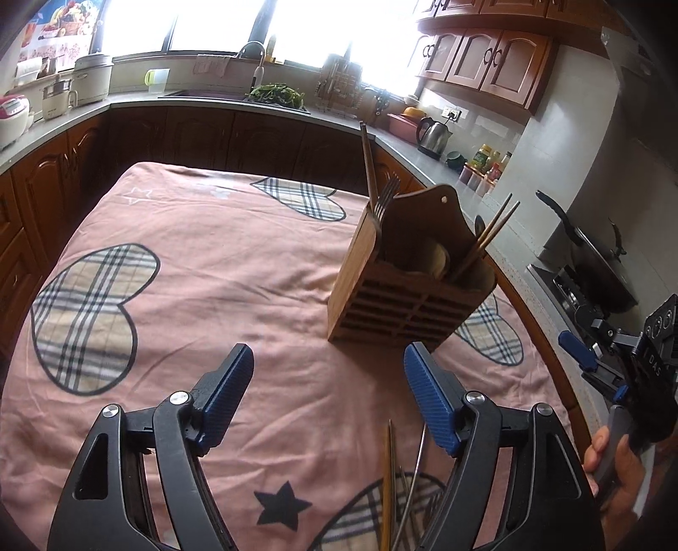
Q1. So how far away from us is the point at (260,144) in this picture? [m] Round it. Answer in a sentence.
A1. Measured from the camera, the point at (260,144) is 1.14 m away.

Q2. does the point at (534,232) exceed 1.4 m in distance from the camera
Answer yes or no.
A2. No

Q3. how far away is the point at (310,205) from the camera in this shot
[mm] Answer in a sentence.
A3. The distance between the lens and the point at (310,205) is 495 mm.

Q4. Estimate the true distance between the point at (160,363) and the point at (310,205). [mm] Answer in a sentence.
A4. The distance of the point at (160,363) from the point at (310,205) is about 391 mm.

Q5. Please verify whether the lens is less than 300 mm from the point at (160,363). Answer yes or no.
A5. Yes

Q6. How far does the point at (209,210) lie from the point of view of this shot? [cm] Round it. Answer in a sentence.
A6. From where the picture was taken, the point at (209,210) is about 38 cm away.

